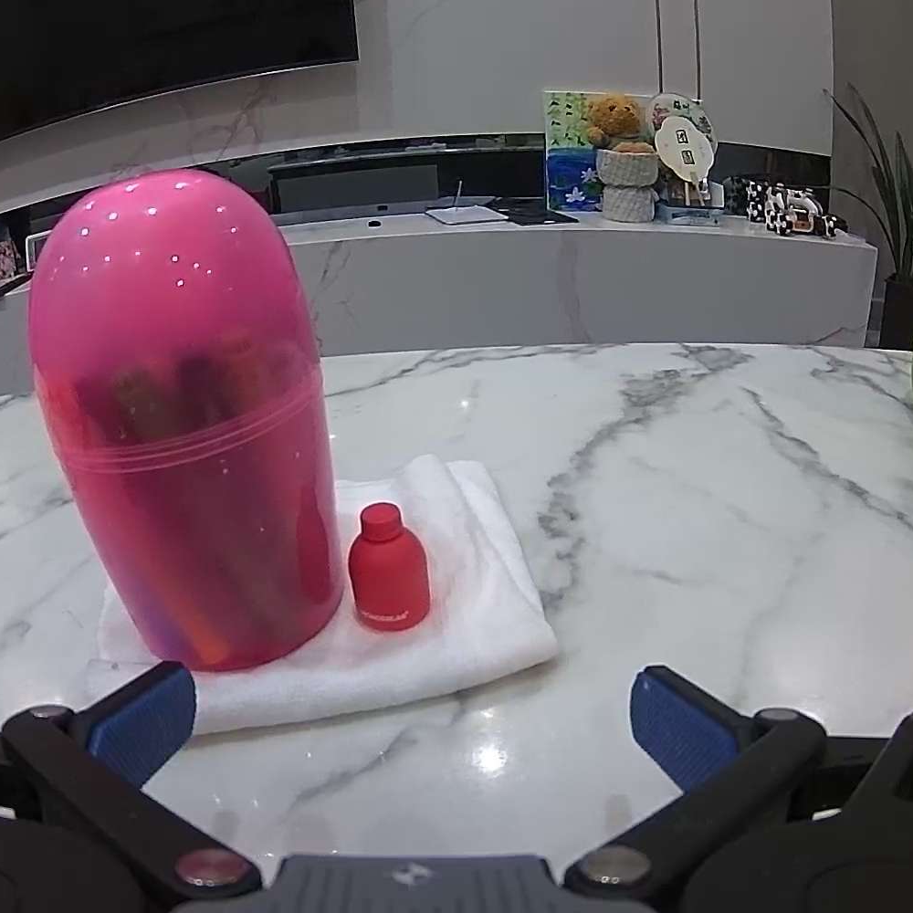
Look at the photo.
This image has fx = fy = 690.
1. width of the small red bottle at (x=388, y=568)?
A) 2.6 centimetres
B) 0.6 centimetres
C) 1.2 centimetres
A) 2.6 centimetres
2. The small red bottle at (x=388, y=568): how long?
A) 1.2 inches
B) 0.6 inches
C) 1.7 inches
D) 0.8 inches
C) 1.7 inches
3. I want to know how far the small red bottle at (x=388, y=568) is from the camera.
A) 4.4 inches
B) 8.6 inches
B) 8.6 inches
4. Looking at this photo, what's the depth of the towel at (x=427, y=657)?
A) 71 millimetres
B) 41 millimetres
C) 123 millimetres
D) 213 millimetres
D) 213 millimetres
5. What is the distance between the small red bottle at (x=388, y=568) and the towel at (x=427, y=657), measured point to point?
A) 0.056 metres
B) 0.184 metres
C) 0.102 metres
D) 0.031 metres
D) 0.031 metres
